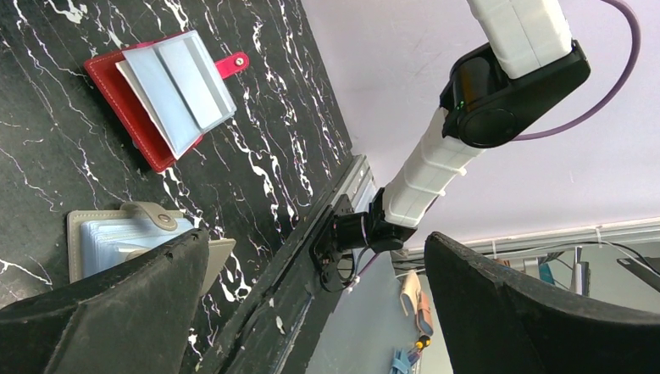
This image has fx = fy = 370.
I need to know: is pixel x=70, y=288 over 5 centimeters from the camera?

Yep

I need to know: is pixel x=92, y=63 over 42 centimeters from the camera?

Nope

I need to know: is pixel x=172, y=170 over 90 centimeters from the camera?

Nope

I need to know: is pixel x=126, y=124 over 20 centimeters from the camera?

Yep

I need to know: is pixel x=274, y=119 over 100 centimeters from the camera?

Nope

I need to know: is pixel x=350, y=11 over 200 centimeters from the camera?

Nope

